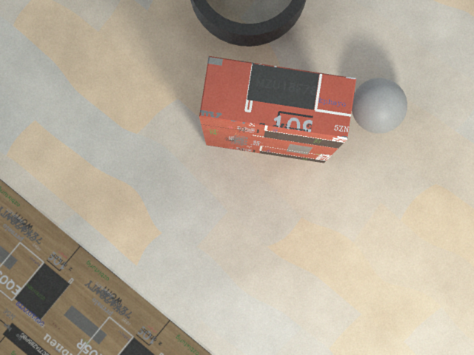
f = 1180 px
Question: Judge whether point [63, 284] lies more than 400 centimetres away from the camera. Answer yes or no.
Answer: no

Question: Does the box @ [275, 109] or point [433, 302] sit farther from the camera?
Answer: point [433, 302]

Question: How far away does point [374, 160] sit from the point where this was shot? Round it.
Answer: 93 centimetres

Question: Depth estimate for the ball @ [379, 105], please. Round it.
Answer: 89 centimetres

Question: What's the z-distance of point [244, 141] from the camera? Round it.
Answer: 85 centimetres

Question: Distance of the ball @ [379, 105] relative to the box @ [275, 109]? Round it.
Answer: 17 centimetres

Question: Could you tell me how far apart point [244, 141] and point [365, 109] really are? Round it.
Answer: 10 centimetres

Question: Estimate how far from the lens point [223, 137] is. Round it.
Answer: 84 centimetres

